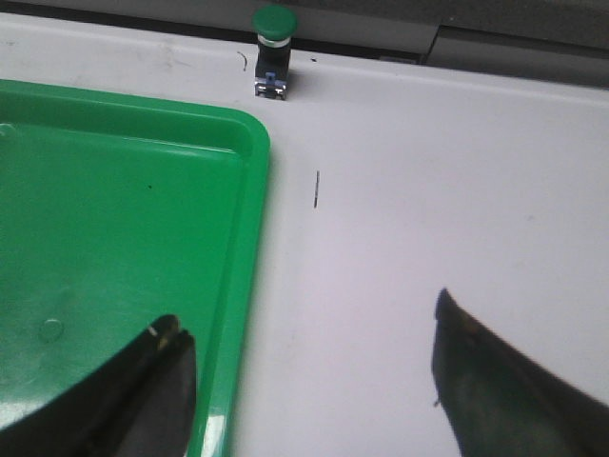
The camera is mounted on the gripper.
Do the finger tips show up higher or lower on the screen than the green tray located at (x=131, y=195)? lower
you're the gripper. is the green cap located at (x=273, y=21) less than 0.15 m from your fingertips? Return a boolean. false
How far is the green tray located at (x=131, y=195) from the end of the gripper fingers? about 0.302 m
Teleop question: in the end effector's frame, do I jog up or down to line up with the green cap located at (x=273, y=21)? up
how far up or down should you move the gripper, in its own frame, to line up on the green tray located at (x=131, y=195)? down: 0.046 m
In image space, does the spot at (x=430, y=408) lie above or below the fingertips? below
